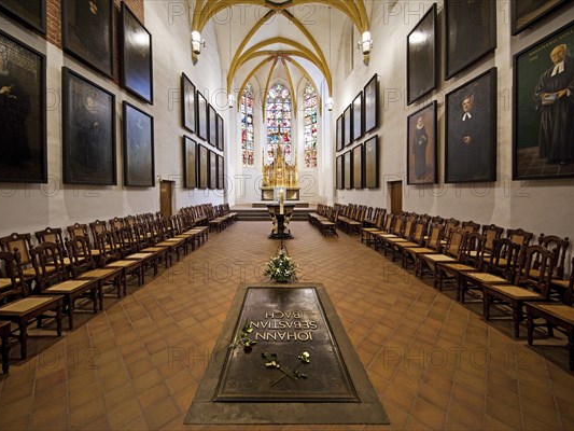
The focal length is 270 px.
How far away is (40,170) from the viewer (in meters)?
4.21

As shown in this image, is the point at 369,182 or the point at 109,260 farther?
the point at 369,182

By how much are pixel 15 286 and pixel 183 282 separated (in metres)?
2.27

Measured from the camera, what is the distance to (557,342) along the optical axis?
297 centimetres

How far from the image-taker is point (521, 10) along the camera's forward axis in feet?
13.8

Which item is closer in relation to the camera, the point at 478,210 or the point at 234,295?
the point at 234,295

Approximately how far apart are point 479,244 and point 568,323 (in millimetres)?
1850

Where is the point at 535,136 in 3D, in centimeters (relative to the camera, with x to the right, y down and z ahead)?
(361, -115, 416)

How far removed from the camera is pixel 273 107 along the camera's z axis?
2490 centimetres

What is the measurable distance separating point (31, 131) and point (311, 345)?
520 cm

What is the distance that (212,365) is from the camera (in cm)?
240

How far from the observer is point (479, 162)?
5.33 metres

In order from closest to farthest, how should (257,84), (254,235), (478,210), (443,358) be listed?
1. (443,358)
2. (478,210)
3. (254,235)
4. (257,84)

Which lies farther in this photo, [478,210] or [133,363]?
[478,210]

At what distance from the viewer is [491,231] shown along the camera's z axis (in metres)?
4.91

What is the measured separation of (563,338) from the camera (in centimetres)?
303

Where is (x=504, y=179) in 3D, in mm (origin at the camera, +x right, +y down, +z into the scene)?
(3711, -620, 4860)

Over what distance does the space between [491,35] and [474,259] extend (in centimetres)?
393

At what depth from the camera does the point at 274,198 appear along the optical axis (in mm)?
20209

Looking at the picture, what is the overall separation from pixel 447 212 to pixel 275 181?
15830 mm

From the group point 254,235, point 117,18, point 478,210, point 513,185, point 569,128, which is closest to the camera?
point 569,128

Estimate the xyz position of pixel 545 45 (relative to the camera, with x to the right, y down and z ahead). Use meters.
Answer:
(3.57, -2.36, 3.97)

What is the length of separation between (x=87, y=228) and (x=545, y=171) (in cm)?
792
